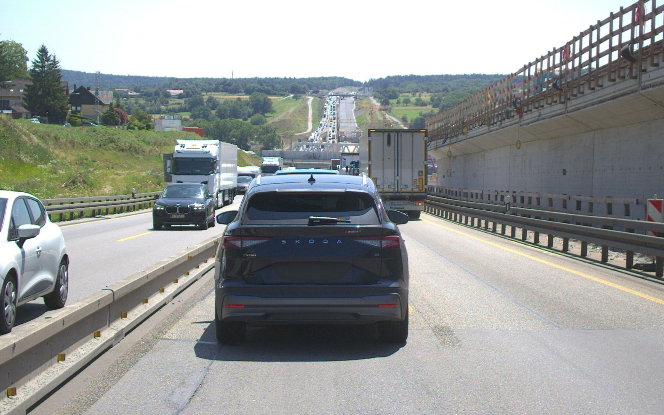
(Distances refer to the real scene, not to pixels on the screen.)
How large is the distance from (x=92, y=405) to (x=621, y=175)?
107 feet

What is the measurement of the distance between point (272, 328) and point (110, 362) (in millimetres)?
1429

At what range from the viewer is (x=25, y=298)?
12594 millimetres

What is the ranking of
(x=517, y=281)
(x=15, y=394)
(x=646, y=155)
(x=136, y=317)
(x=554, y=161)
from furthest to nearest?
(x=554, y=161) → (x=646, y=155) → (x=517, y=281) → (x=136, y=317) → (x=15, y=394)

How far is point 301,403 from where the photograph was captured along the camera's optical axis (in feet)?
27.6

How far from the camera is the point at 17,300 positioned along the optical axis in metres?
12.5

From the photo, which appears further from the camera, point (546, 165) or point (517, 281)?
point (546, 165)

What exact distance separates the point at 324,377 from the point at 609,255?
17.6 m

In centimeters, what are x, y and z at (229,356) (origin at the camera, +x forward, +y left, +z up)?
(1061, 90, -131)

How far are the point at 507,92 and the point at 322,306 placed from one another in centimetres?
4915

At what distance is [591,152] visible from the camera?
4367cm

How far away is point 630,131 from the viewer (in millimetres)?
37906

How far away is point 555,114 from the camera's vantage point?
45395mm

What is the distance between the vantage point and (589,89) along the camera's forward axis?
38.4 m

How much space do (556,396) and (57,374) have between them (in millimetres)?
3639

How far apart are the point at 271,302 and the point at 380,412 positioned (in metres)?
2.39

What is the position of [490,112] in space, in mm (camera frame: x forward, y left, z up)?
(64101, -8439, 5022)

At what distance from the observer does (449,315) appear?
14074 mm

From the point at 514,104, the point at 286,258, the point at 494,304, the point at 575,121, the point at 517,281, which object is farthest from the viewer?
the point at 514,104

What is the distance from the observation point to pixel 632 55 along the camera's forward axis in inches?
1299

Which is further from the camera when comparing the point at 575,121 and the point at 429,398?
the point at 575,121

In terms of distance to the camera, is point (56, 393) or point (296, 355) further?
point (296, 355)

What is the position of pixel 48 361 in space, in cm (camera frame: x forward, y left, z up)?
(859, 202, -109)
